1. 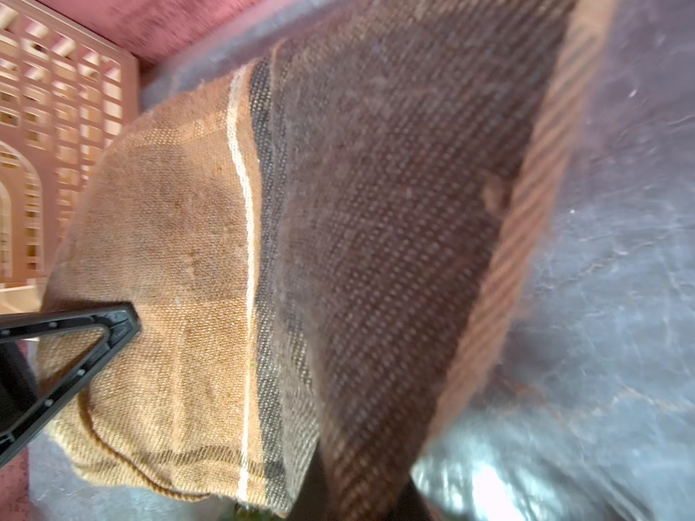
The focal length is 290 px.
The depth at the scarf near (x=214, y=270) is 0.16 metres.
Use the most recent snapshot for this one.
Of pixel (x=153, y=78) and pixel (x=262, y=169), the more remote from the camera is pixel (x=153, y=78).
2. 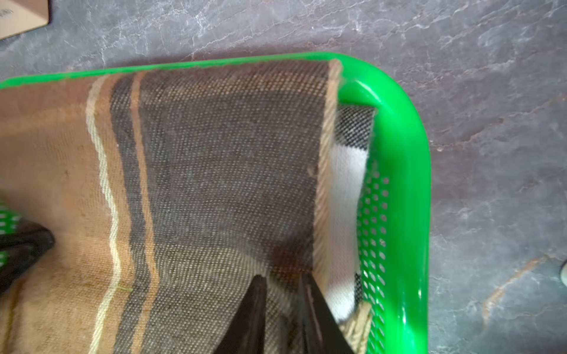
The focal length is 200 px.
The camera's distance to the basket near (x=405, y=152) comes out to 0.11 metres.
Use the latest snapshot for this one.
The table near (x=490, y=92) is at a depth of 0.19 metres.
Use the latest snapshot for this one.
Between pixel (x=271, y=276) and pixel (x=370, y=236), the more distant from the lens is pixel (x=370, y=236).
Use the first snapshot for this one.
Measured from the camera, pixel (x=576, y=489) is 0.16 metres away.
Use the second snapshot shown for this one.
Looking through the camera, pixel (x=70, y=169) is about 0.15 metres away.
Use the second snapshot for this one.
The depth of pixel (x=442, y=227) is 0.19 metres.
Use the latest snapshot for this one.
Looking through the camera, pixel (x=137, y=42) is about 0.27 metres away.
